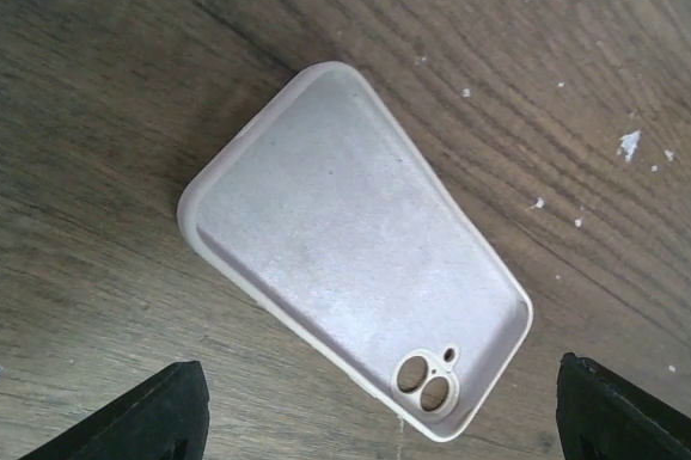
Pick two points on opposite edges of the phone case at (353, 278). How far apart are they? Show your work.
Real span: about 7.8 cm
Endpoints: (298, 334), (444, 188)
Span in pixels = sqrt((444 - 298)^2 + (334 - 188)^2) = 206 px
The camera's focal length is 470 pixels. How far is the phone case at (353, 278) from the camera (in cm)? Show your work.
Distance = focal length * real span / span in pixels = 470 * 7.8 / 206 = 17.8 cm
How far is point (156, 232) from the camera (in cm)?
13.8
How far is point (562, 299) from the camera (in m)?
0.244
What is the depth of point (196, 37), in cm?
13.7
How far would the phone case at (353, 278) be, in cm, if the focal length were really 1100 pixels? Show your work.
Distance = focal length * real span / span in pixels = 1100 * 7.8 / 206 = 41.7 cm
